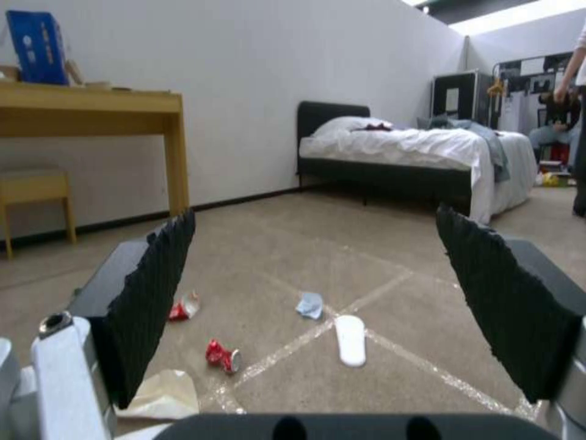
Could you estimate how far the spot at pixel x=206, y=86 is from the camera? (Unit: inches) approx. 111.7 in
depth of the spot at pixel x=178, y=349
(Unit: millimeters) approx. 1054 mm
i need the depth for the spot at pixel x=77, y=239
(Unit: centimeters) approx. 217.0 cm
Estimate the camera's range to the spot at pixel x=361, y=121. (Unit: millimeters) approx. 3621 mm
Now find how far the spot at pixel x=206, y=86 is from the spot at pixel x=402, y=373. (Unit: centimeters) approx. 260.1 cm
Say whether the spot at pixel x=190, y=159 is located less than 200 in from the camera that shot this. yes
